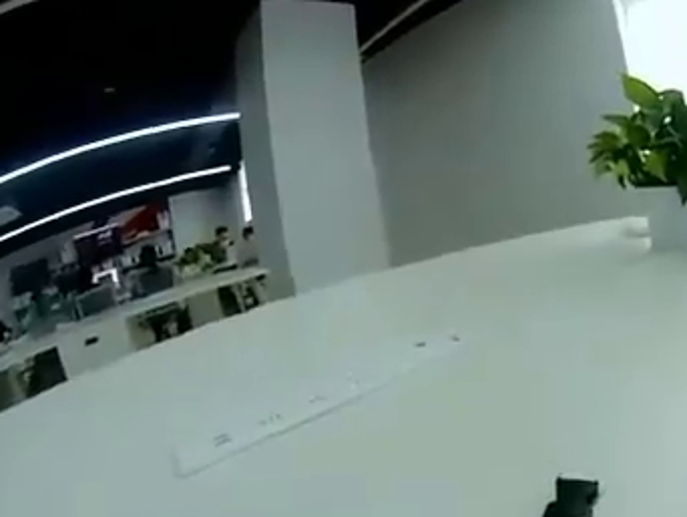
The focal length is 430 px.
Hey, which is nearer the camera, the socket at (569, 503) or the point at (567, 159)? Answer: When the socket at (569, 503) and the point at (567, 159) are compared by distance to the camera, the closer is the socket at (569, 503).
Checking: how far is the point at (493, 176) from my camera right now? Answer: The camera is separated from the point at (493, 176) by 2.81 m.
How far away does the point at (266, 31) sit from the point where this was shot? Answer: The point at (266, 31) is at a depth of 2.54 m.
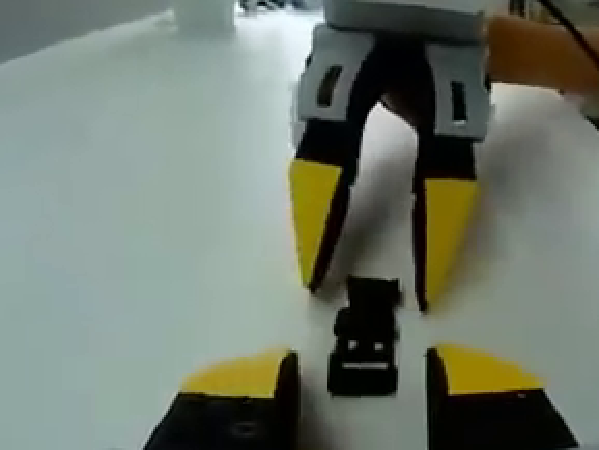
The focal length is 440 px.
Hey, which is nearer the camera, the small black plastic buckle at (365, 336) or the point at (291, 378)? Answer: When the small black plastic buckle at (365, 336) and the point at (291, 378) are compared by distance to the camera, the closer is the point at (291, 378).
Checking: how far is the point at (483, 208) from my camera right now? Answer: The camera is separated from the point at (483, 208) by 0.21 m.
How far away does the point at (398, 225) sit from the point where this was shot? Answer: The point at (398, 225) is at a depth of 0.21 m.
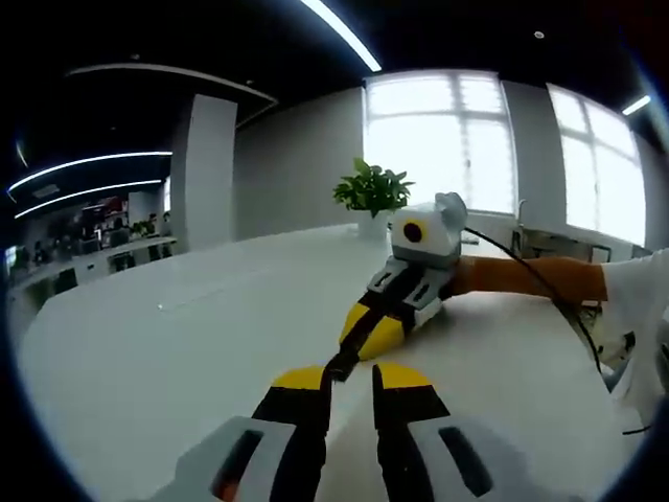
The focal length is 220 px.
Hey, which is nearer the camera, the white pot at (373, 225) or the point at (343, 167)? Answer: When the white pot at (373, 225) and the point at (343, 167) are compared by distance to the camera, the closer is the white pot at (373, 225).
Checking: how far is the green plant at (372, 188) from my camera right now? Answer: The camera is separated from the green plant at (372, 188) by 0.91 m.
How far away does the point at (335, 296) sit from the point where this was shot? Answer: The point at (335, 296) is at a depth of 0.35 m.
